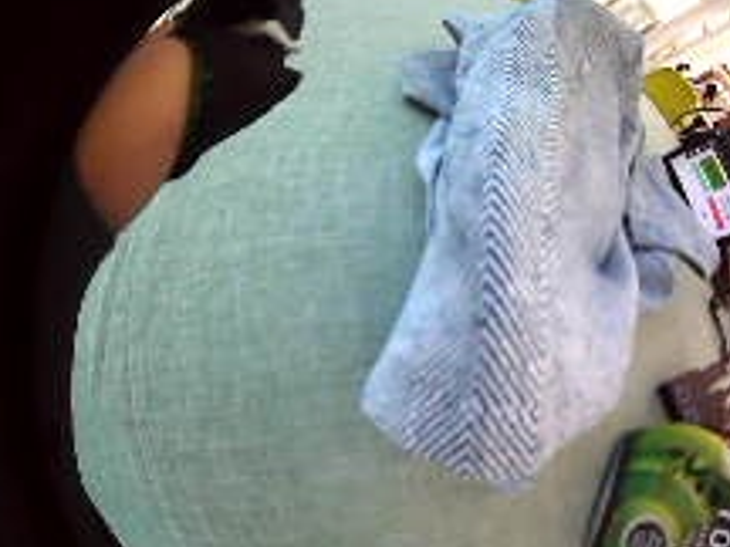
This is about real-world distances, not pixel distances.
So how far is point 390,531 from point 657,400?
About 8 inches

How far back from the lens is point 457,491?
About 3 inches

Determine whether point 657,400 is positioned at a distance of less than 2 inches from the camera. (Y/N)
N

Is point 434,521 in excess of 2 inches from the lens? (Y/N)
Y

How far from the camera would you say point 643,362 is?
About 4 inches

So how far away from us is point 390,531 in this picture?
About 3 inches

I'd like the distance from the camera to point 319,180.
About 5 inches

